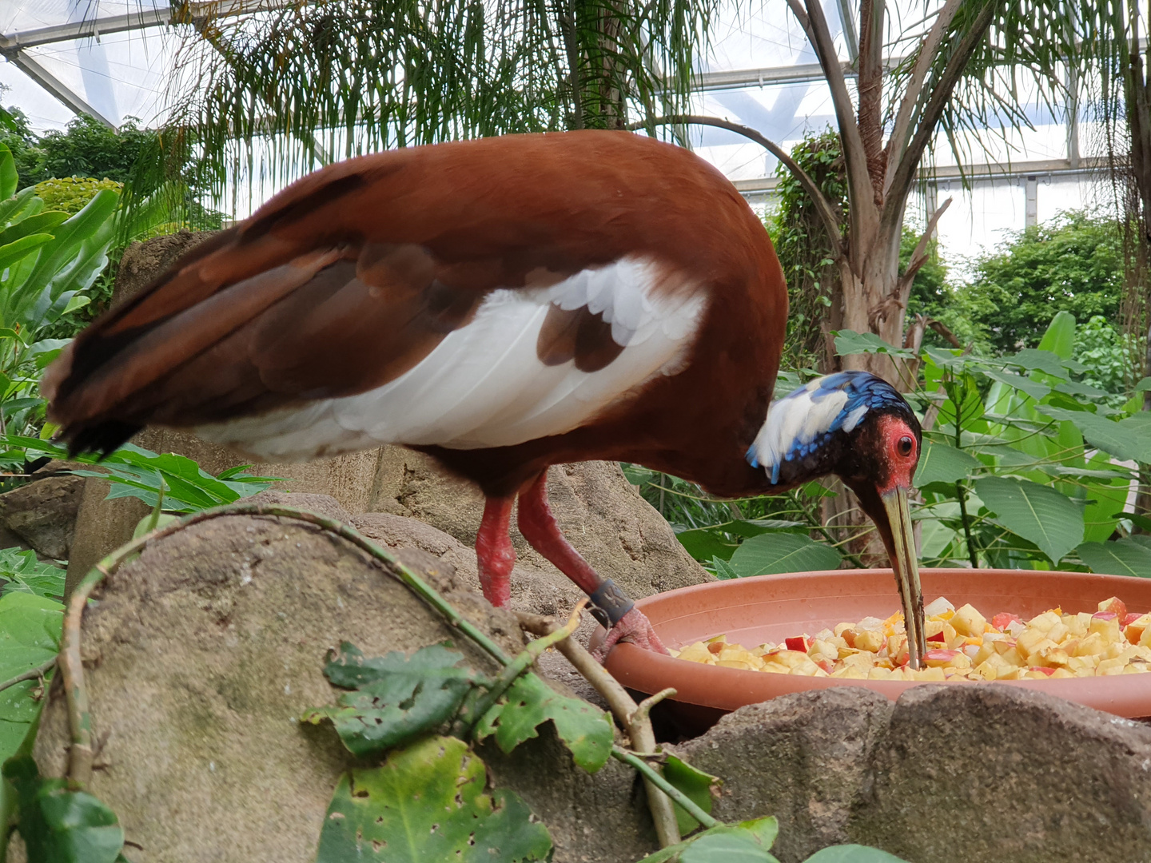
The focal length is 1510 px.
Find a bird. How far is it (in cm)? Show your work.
Position in the image: (497, 344)
Endpoints: (83, 331), (898, 392)
Size in the image = √((898 − 83)² + (392 − 331)²) = 817 px
Actual size ≈ 41.0 cm
Depth = focal length × actual size ÷ size in the image = 1510 × 41.0 ÷ 817 = 75.8 cm
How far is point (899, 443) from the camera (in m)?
0.838
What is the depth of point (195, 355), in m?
0.725
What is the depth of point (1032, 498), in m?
1.110
